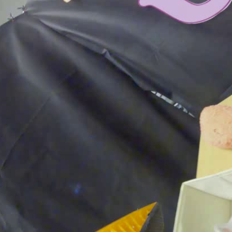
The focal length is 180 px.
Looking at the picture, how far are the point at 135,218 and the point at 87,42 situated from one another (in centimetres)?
89.8

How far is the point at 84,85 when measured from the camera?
2.652 feet

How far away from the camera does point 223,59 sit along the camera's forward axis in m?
0.641

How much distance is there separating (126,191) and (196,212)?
400 millimetres

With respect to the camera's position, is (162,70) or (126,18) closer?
(126,18)

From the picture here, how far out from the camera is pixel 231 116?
0.432m

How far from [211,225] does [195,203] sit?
0.229 ft

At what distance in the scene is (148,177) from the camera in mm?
701

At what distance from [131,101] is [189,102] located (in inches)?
11.68

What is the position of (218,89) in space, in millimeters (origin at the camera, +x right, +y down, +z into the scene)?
(455, -151, 745)

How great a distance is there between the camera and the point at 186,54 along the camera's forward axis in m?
0.703

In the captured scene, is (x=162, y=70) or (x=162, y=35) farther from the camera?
(x=162, y=70)

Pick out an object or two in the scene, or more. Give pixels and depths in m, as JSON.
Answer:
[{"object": "open box", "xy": [205, 207], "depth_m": 0.299}]

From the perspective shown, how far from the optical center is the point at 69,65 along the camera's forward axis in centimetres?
82.0

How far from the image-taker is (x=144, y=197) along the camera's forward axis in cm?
65.9

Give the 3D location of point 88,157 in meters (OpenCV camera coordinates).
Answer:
(-0.112, 0.168, 0.681)

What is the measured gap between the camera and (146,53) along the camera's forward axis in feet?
2.555

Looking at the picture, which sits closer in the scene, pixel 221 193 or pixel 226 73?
pixel 221 193
